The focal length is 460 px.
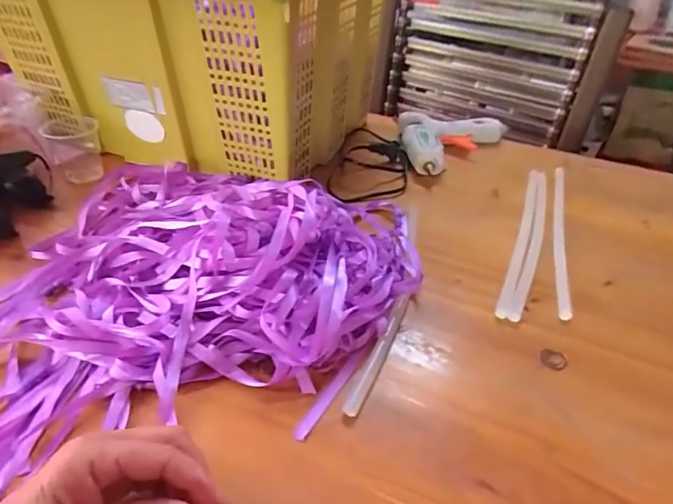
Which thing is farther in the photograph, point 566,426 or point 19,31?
point 19,31

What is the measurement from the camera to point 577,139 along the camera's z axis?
120.7cm

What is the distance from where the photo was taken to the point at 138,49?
57.0 cm

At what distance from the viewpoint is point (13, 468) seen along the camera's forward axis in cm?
31.7

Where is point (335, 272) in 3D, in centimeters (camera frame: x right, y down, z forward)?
(-0.1, 1.8, 40.8)

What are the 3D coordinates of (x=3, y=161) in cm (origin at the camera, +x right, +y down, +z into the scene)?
(-41.9, -11.4, 57.8)

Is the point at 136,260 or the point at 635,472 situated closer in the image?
the point at 635,472

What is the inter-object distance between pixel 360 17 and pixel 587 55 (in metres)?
0.717

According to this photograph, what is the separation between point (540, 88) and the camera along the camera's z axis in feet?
4.050

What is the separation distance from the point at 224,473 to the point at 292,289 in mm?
148

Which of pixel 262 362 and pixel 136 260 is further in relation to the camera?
pixel 136 260

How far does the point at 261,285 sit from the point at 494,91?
45.92 inches

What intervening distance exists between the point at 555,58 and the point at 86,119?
4.509 feet

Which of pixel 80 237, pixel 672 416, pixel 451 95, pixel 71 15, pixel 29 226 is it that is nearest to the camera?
pixel 672 416

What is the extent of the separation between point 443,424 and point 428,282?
17.0 cm

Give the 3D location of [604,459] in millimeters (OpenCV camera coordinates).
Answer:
(192, 149, 329)

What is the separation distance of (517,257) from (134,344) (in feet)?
1.289

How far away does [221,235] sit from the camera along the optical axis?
0.426m

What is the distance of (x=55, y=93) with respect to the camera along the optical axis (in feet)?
2.090

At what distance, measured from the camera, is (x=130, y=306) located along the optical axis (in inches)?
16.20

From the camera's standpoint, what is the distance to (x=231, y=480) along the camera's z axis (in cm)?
31.4

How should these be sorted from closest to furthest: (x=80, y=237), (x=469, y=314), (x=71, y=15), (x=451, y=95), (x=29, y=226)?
(x=469, y=314) → (x=80, y=237) → (x=29, y=226) → (x=71, y=15) → (x=451, y=95)

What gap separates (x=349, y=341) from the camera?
1.301 feet
